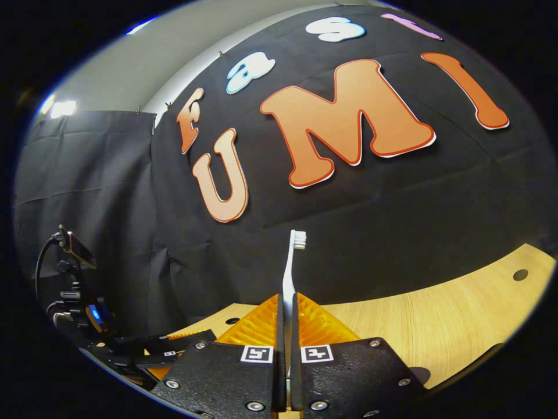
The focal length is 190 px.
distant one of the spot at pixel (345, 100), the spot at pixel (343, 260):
spot at pixel (343, 260)
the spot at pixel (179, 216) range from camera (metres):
0.80
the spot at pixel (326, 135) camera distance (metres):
0.39
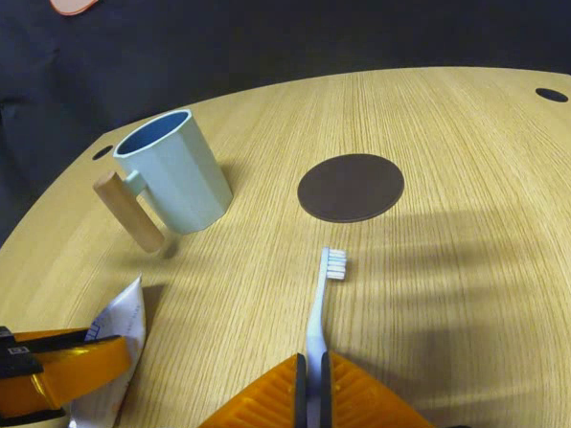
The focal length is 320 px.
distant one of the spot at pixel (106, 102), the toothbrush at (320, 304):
spot at pixel (106, 102)
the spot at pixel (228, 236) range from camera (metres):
0.24
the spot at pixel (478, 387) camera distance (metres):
0.11
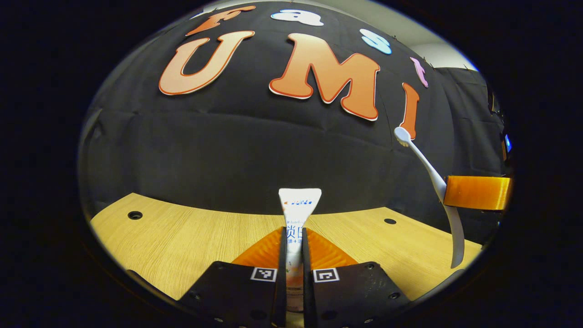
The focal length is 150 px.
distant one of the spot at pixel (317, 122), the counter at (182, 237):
spot at pixel (317, 122)
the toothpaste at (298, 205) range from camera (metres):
0.15
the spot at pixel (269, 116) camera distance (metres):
0.38
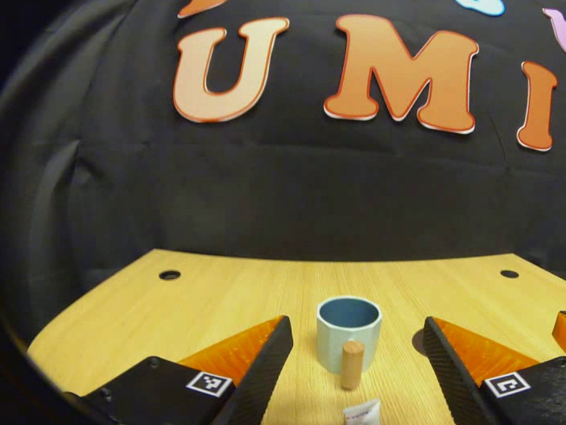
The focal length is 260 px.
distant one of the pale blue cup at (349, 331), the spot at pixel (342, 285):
spot at pixel (342, 285)
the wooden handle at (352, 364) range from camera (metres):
0.22
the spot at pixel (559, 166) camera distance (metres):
0.44
